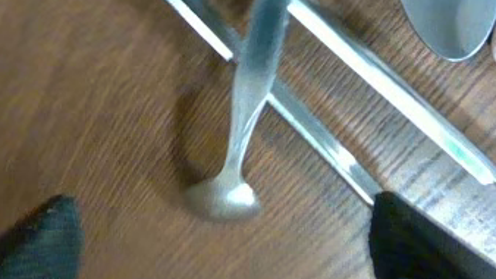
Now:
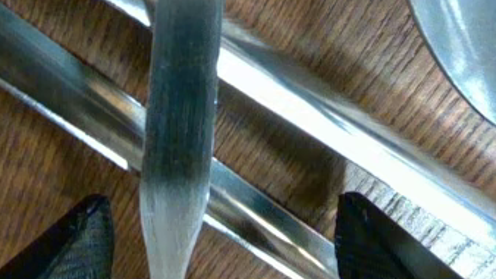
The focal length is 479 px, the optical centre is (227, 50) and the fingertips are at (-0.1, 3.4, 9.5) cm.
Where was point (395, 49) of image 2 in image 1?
[390, 18]
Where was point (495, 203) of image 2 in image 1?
[452, 127]
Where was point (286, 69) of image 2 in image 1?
[329, 19]
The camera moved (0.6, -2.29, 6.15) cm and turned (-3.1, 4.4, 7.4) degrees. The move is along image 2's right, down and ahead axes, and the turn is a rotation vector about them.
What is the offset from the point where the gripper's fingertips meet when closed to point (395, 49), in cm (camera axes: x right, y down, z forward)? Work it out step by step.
Same point in image 1: (390, 18)
Lens distortion: small
With the camera's turn undone = (390, 18) rotated by (3.1, -4.4, -7.4) degrees = (344, -25)
Parallax in y = -25 - 49 = -74 px
Pixels from centre = -25 - 50 = -75 px
Depth = (focal length * move down - pixels from centre * move ahead) / parallax = (479 * (-2.29) - (-75) * 6.15) / (-74) = (-1096.91 - (-461.25)) / (-74) = -635.66 / (-74) = 8.6 cm
Right of the camera = (x - centre x) * depth / focal length = (395 - 227) * 8.6 / 479 = 3.0 cm
Down from the camera = (y - centre y) * depth / focal length = (49 - 50) * 8.6 / 479 = 0.0 cm
From the fingertips = (right, down, depth) - fingertips = (3.0, 0.0, 8.6) - (-0.1, 3.4, 9.5) = (3.1, -3.4, -0.9) cm
Would closing now pinch that exact spot? no
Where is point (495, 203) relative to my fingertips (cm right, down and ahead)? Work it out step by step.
Same point in image 1: (452, 127)
Lens distortion: small
With the camera's turn undone = (452, 127) rotated by (3.1, -4.4, -7.4) degrees = (414, 73)
Parallax in y = 73 - 203 = -130 px
Pixels from centre = 73 - 50 = 23 px
Depth = (focal length * move down - pixels from centre * move ahead) / parallax = (479 * (-2.29) - 23 * 6.15) / (-130) = (-1096.91 - 141.45) / (-130) = -1238.36 / (-130) = 9.5 cm
Right of the camera = (x - centre x) * depth / focal length = (495 - 227) * 9.5 / 479 = 5.3 cm
Down from the camera = (y - centre y) * depth / focal length = (203 - 50) * 9.5 / 479 = 3.0 cm
From the fingertips = (right, down, depth) - fingertips = (5.3, 3.0, 9.5) - (-0.1, 3.4, 9.5) = (5.4, -0.4, 0.0) cm
Would closing now pinch that exact spot? no
